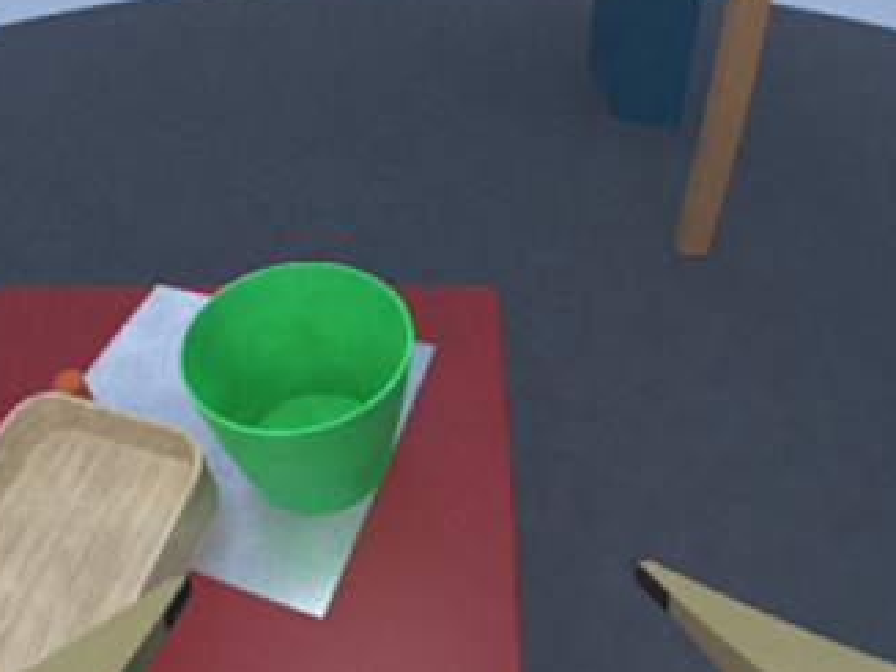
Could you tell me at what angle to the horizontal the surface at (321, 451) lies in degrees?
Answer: approx. 83°
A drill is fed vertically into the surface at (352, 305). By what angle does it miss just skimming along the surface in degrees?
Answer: approx. 7°
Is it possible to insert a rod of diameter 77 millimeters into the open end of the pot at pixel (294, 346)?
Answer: yep
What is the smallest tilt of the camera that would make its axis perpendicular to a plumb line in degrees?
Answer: approx. 45°
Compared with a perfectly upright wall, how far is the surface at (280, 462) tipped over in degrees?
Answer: approx. 8°
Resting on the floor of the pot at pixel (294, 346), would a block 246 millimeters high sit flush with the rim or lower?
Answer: nope
